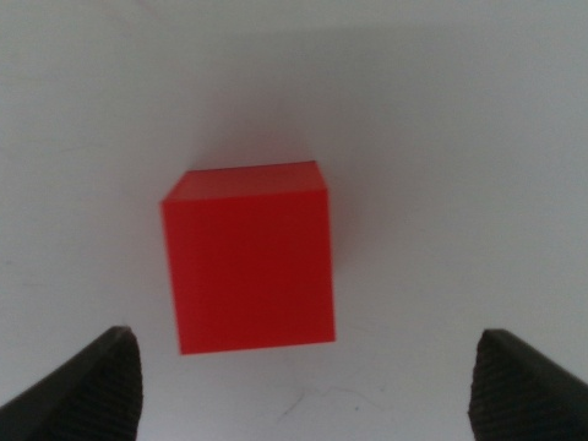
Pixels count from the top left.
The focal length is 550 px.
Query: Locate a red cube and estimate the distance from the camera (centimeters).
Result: (x=249, y=259), 16.0 cm
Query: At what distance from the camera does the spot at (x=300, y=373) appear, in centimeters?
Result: 23.4
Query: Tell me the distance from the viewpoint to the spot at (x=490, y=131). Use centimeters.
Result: 20.9
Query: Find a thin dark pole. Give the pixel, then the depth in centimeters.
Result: Not in frame.
